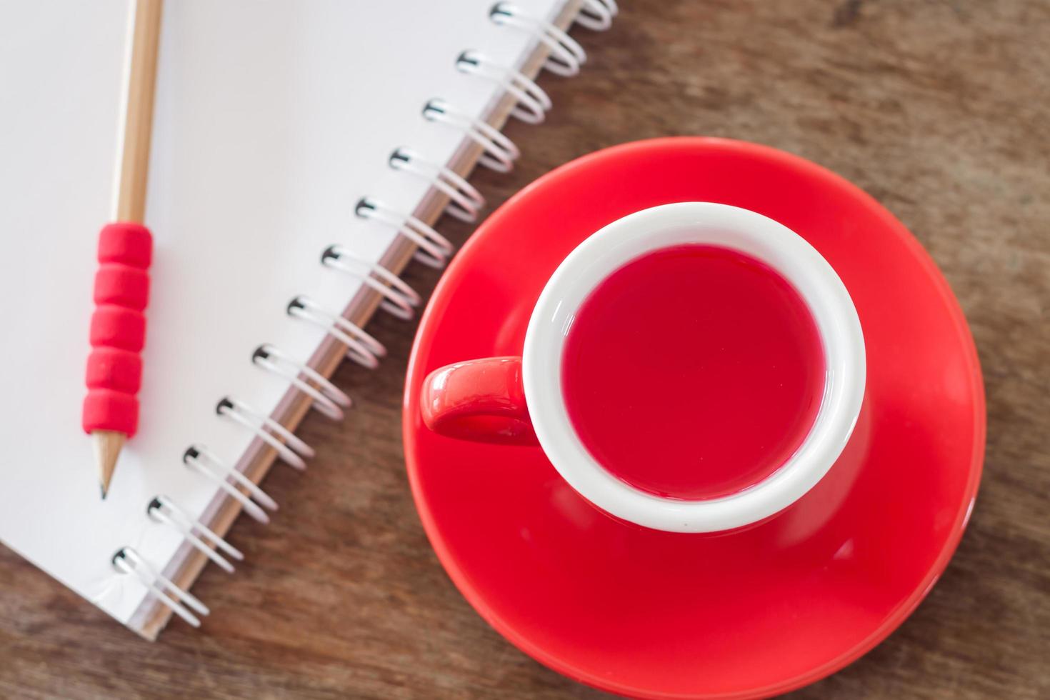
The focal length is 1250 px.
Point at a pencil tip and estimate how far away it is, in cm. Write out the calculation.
Location: (107, 456)
Edge pixels: (103, 500), (109, 431)
Size in the image = √((109 − 103)² + (500 − 431)²) = 69 px
True size ≈ 1.6 cm
Depth = focal length × true size / size in the image = 1250 × 1.6 / 69 = 29.0 cm
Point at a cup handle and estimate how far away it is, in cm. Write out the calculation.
Location: (479, 402)
Edge pixels: (422, 391), (527, 411)
Size in the image = √((527 − 422)² + (411 − 391)²) = 107 px
True size ≈ 2.0 cm
Depth = focal length × true size / size in the image = 1250 × 2.0 / 107 = 23.4 cm
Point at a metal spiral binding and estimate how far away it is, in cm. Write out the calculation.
Location: (293, 373)
Edge pixels: (256, 348), (344, 407)
Size in the image = √((344 − 256)² + (407 − 348)²) = 106 px
True size ≈ 2.5 cm
Depth = focal length × true size / size in the image = 1250 × 2.5 / 106 = 29.5 cm
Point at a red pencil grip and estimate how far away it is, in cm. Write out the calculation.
Location: (118, 330)
Edge pixels: (108, 428), (127, 223)
Size in the image = √((127 − 108)² + (428 − 223)²) = 206 px
True size ≈ 4.8 cm
Depth = focal length × true size / size in the image = 1250 × 4.8 / 206 = 29.1 cm
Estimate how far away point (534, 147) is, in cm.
31.1
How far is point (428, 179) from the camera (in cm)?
29.9
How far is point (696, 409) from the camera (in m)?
0.24
